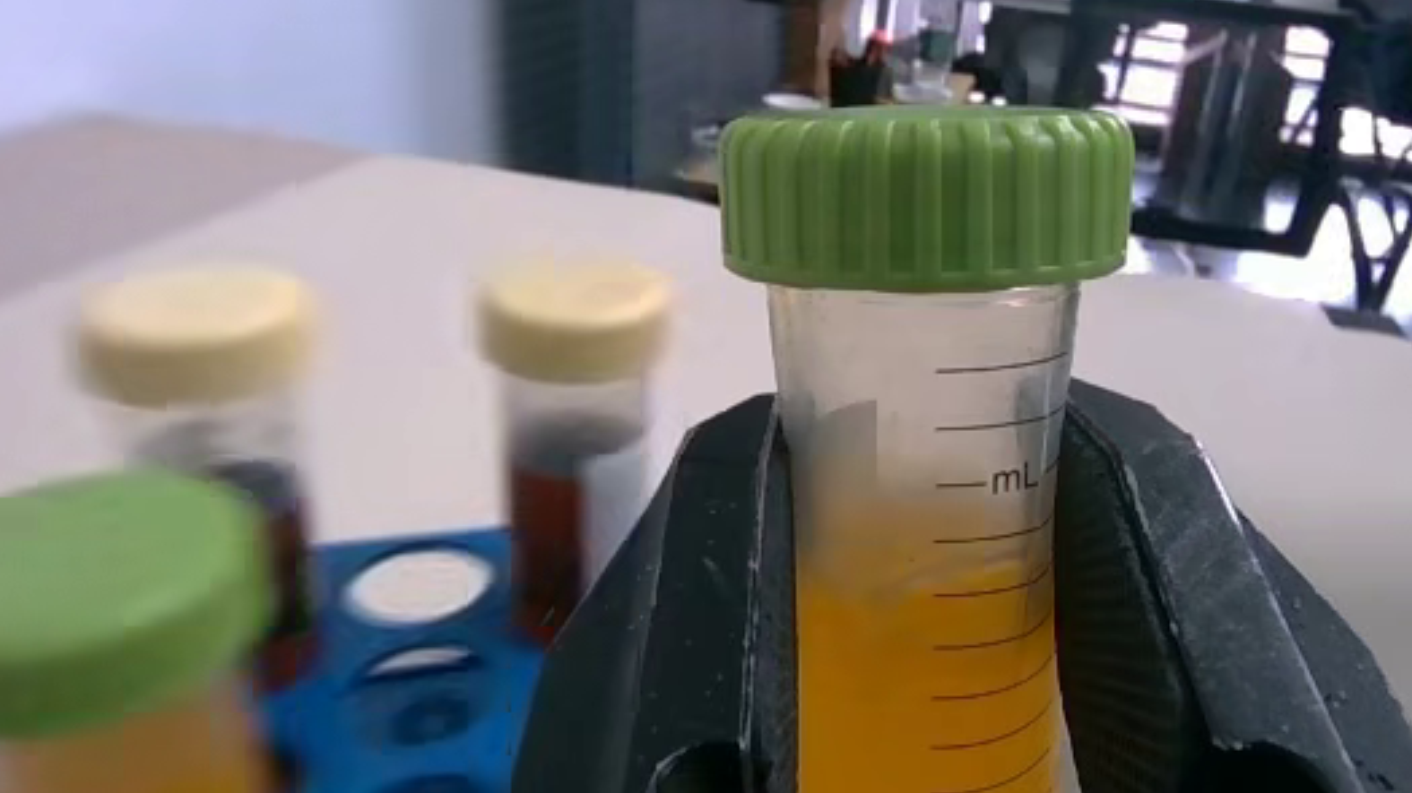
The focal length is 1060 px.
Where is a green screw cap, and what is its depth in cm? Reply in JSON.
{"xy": [923, 194], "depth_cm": 7.2}
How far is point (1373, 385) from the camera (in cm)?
54.2
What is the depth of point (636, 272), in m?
0.197
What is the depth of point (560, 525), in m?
0.198
